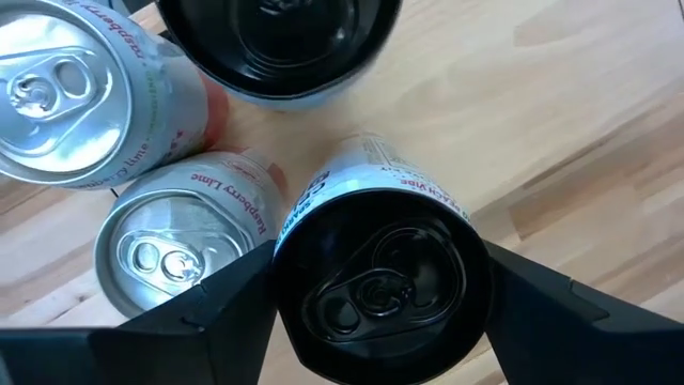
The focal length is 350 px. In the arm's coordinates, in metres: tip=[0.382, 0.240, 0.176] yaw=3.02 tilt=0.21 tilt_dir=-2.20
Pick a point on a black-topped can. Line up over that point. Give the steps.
Black-topped can: at (376, 283)
Where the gripper would land: (376, 256)
Error right in the image ≈ -0.004 m
Error up in the image ≈ 0.002 m
Image right, in the arm's axes = (cos(yaw), sin(yaw)) = (cos(3.02), sin(3.02)) = (-0.993, 0.121)
Image up, in the arm's axes = (-sin(yaw), cos(yaw)) = (-0.121, -0.993)
Move = error right × image right + error up × image up = -0.004 × (-0.993, 0.121) + 0.002 × (-0.121, -0.993) = (0.004, -0.002) m
New position = tip + move = (0.382, 0.240) + (0.004, -0.002) = (0.386, 0.238) m
Distance to move = √(0.004² + (-0.002)²) = 0.004 m
Lined up before moving (within 0.02 m)? 0.004 < 0.02, so yes
